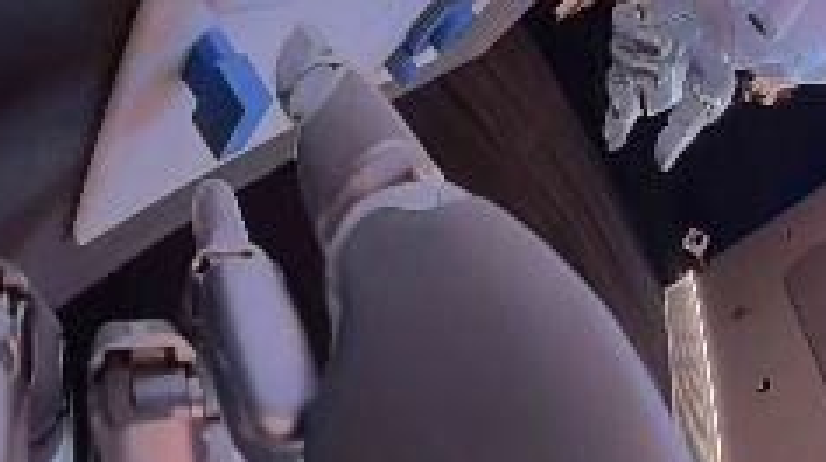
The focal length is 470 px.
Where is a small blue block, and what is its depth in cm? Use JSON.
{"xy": [229, 92], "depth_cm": 12.8}
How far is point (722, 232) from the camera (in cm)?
263.4
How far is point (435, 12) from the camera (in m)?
0.274
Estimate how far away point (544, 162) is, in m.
1.792
